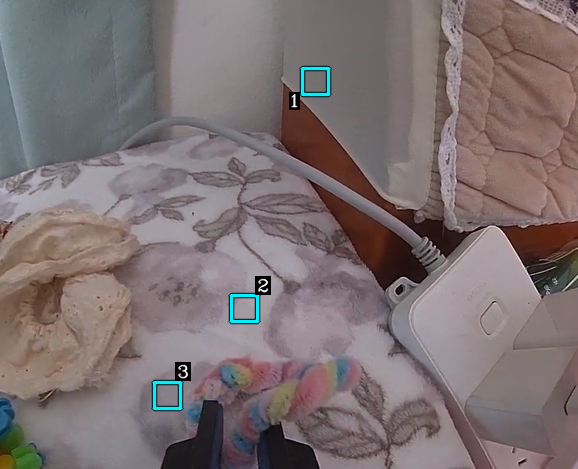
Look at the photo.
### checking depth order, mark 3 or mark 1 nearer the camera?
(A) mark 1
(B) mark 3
B

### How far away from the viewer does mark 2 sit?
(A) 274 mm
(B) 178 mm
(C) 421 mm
B

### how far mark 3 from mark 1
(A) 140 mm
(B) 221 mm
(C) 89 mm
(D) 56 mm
B

